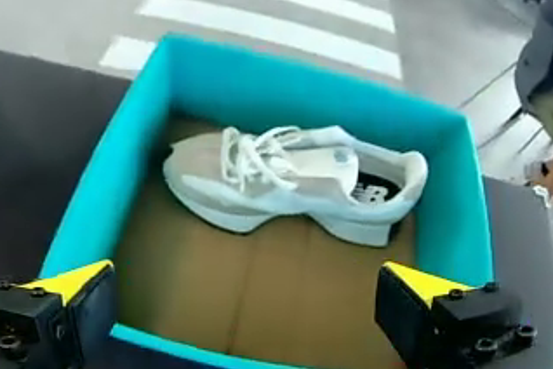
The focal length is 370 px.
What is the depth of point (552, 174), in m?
1.12
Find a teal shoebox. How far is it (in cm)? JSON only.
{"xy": [253, 91], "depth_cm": 42.8}
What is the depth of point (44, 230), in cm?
37.3
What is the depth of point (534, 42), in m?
1.18
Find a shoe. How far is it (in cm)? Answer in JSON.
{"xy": [233, 178], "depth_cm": 35.6}
